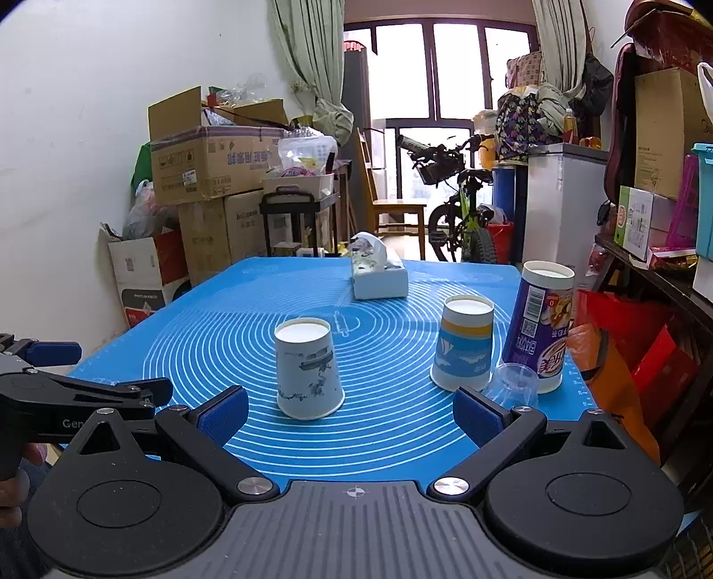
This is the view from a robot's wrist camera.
- The purple canister lands on which side, right or left, if the image is flipped side-to-side?
a. left
b. right
- a
- From the camera's view, can you rule out the purple canister being to the right of the white cup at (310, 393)?
a. no
b. yes
- a
